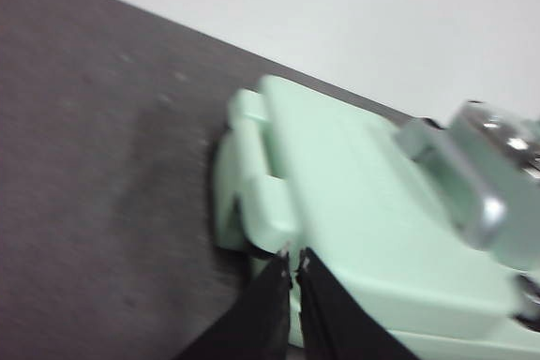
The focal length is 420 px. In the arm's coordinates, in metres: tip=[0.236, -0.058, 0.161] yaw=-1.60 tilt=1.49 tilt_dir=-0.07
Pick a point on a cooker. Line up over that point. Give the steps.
Cooker: pixel (363, 226)
Spot straight below the gripper: below the picture
Offset right in the picture ≈ 0.067 m
Offset up in the picture ≈ 0.121 m
Picture right, in the arm's axes = (cos(yaw), sin(yaw)) = (cos(-1.60), sin(-1.60)) = (-0.029, -1.000)
Picture up, in the arm's axes = (-sin(yaw), cos(yaw)) = (1.000, -0.029)
Move = offset right · picture right + offset up · picture up = 0.067 · (-0.029, -1.000) + 0.121 · (1.000, -0.029) = (0.119, -0.071) m
New position = tip + move = (0.236, -0.058) + (0.119, -0.071) = (0.355, -0.129) m
Length of the move = √(0.119² + (-0.071)²) = 0.139 m
Lined up to begin with (within 0.02 m)? 0.139 ≥ 0.02, so no
